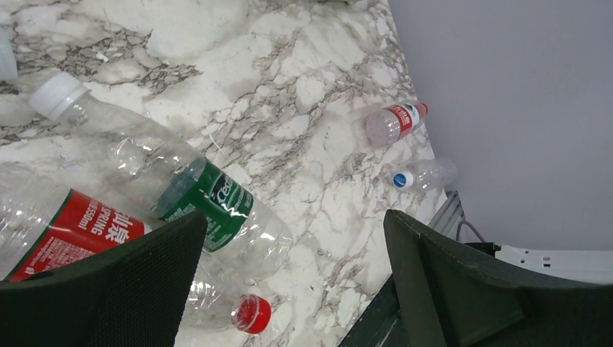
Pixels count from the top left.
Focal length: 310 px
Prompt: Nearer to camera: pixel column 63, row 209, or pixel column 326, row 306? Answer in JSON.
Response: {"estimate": "pixel column 63, row 209"}

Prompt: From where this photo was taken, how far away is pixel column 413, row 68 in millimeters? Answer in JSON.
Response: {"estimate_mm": 763}

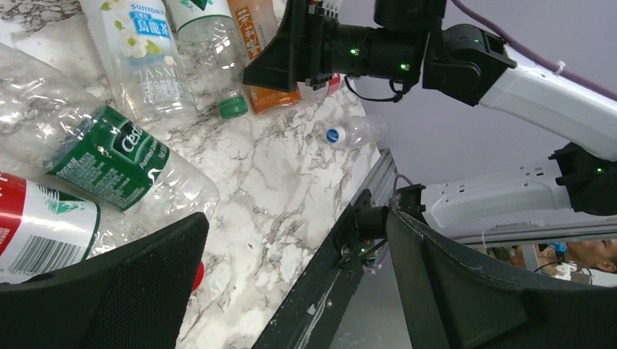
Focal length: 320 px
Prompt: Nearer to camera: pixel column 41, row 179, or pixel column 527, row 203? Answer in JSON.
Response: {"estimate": "pixel column 41, row 179"}

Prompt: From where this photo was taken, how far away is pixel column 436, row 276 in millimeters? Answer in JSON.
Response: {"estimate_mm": 95}

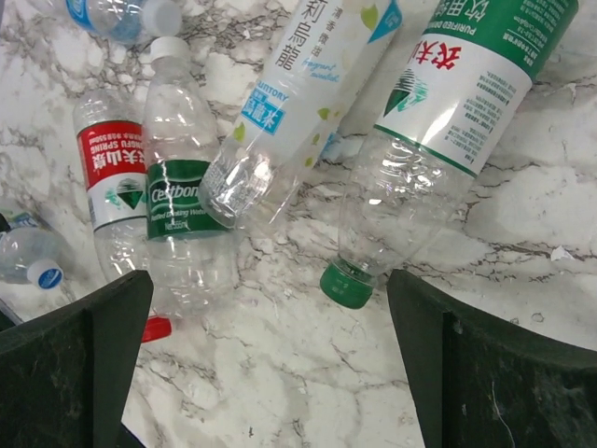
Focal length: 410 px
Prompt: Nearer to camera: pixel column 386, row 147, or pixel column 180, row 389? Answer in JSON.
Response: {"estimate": "pixel column 386, row 147"}

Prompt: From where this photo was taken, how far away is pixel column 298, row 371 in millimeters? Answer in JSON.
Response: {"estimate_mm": 306}

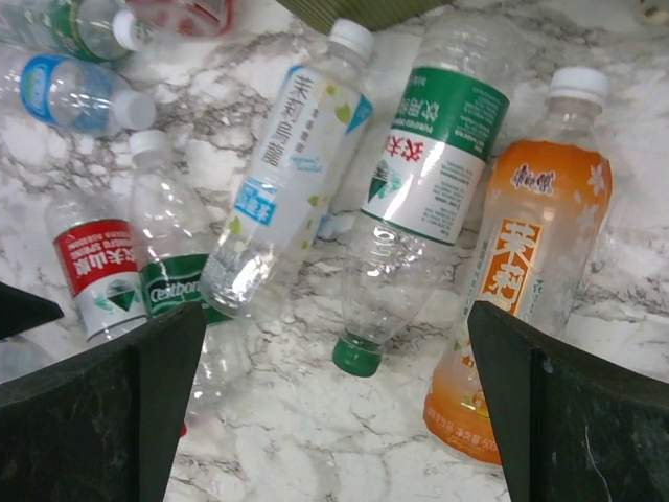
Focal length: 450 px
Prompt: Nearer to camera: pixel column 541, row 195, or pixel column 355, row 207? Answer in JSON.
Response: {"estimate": "pixel column 541, row 195"}

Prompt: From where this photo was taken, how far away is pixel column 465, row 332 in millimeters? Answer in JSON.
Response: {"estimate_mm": 247}

